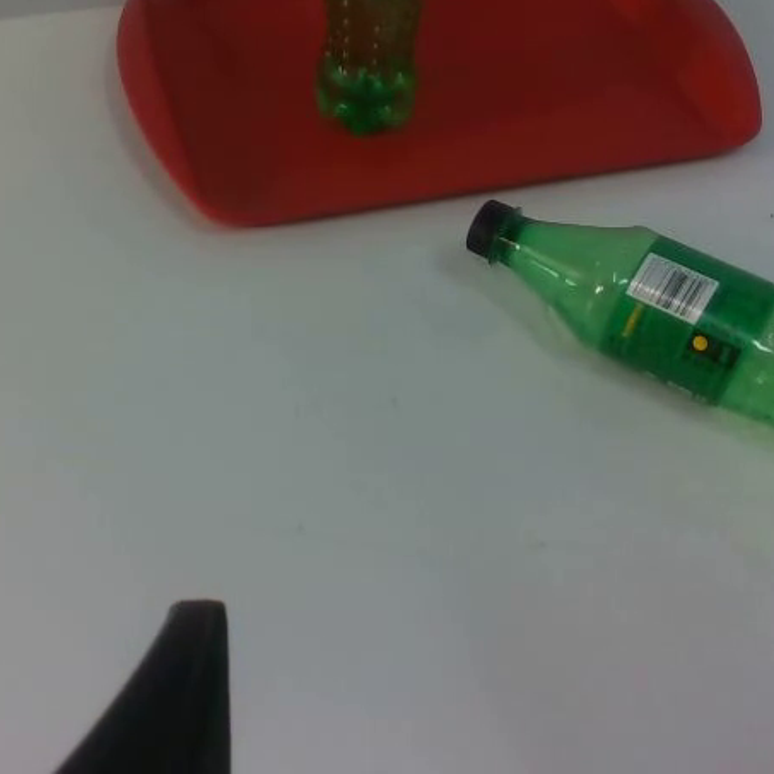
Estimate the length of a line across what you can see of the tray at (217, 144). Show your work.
Real span ≈ 38.5 cm
Opposite edges: (131, 113), (736, 35)
Span in the image = sqrt((736 - 131)^2 + (113 - 35)^2) = 610 px
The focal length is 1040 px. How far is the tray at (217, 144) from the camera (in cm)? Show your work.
Depth = focal length * real span / span in the image = 1040 * 38.5 / 610 = 65.6 cm
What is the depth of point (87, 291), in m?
0.555
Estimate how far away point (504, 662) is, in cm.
42.3
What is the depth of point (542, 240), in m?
0.522
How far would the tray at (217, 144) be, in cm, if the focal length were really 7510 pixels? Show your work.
Depth = focal length * real span / span in the image = 7510 * 38.5 / 610 = 474.0 cm
